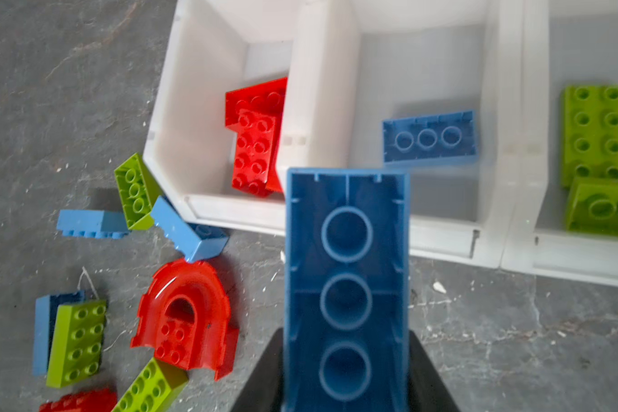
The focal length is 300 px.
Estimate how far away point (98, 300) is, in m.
0.311
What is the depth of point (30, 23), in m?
0.455
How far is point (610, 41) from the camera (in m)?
0.205
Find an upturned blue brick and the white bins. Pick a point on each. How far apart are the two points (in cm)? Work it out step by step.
Upturned blue brick: pixel (428, 137), depth ~ 21.2 cm
White bins: pixel (318, 38), depth ~ 18.9 cm
Difference across the image ~ 9.3 cm
Depth difference = 21.2 - 18.9 = 2.3 cm
Distance = sqrt(difference across the image**2 + depth difference**2) = sqrt(9.3**2 + 2.3**2) = 9.6 cm
